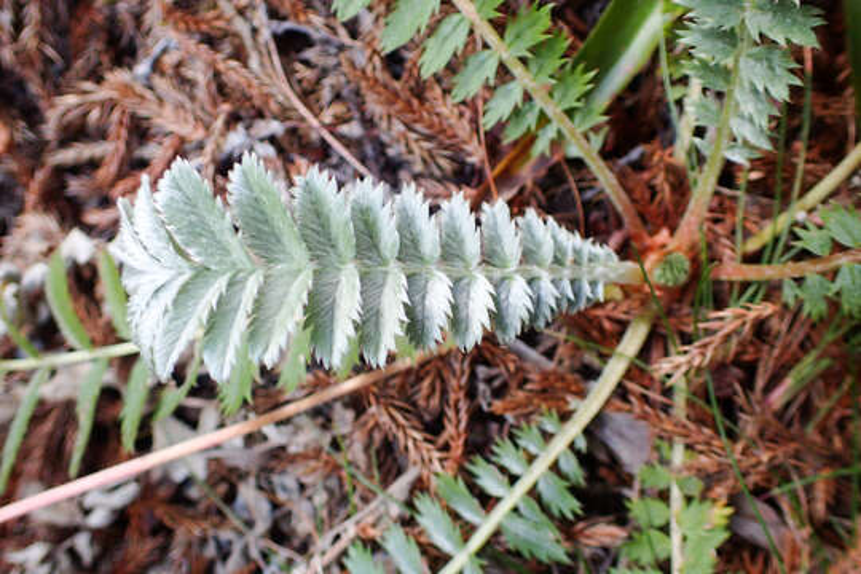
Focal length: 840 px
How far away from the viewer does the silvery green leaf at (332, 265) sit? -> 173 millimetres, roughly.
